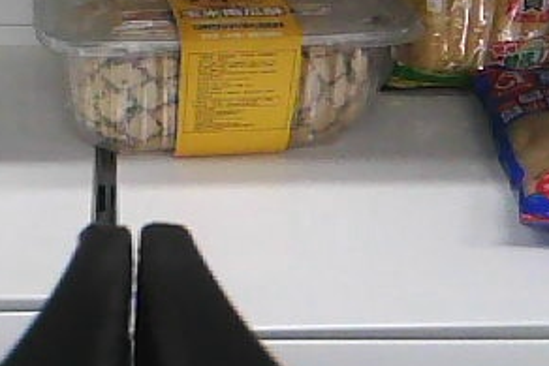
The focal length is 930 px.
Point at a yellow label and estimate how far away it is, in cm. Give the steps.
Pixel: (239, 29)
Endpoints: (181, 63), (299, 51)
Size in pixels = √((299 - 181)² + (63 - 51)²) = 119 px
Real size ≈ 7.1 cm
Depth = focal length × real size / size in pixels = 930 × 7.1 / 119 = 55.5 cm
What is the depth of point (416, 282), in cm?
47.9
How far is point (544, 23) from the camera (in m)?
0.68
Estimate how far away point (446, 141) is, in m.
0.62
